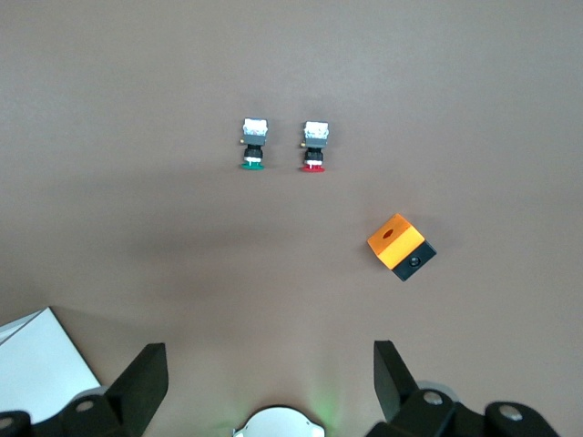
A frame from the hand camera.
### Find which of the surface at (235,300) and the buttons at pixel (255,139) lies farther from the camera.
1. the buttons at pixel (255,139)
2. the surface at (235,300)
2

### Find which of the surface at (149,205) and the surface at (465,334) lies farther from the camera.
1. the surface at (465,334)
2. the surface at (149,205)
1

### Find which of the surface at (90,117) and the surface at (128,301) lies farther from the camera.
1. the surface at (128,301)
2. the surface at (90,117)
1

